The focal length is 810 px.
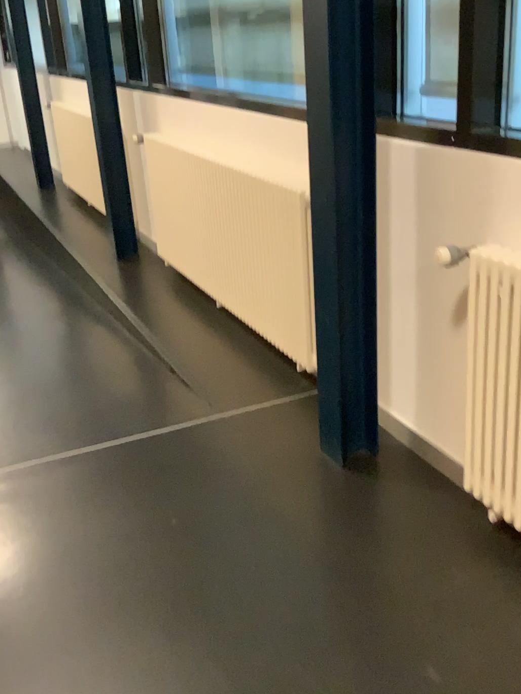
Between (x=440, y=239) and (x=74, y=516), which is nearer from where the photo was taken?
(x=440, y=239)

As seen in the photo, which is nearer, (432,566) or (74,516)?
(432,566)

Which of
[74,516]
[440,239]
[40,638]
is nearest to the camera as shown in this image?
[40,638]

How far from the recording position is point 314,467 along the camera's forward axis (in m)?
2.86

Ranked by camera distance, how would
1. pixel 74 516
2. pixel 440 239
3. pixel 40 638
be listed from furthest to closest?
pixel 74 516
pixel 440 239
pixel 40 638

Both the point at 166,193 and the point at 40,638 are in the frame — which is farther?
the point at 166,193

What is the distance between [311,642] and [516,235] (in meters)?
1.18

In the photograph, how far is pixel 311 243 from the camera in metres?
2.78

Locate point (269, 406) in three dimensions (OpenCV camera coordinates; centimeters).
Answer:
(4, 25, 334)

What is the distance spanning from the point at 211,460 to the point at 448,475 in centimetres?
85

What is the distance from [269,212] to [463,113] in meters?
1.24

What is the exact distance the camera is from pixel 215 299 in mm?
4372

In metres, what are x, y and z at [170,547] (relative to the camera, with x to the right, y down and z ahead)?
(-0.27, 0.61, 2.46)

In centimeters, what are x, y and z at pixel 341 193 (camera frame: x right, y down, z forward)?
(25, -48, 252)

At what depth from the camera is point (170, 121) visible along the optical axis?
15.3 ft

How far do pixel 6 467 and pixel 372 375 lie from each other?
1.40m

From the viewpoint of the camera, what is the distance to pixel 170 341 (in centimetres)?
411

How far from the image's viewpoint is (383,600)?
215 centimetres

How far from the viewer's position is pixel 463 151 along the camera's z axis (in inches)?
89.4

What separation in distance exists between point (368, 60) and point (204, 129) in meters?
1.97

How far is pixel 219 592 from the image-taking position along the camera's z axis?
223 centimetres

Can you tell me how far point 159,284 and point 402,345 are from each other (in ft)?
8.05

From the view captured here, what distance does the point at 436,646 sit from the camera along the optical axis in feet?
6.46
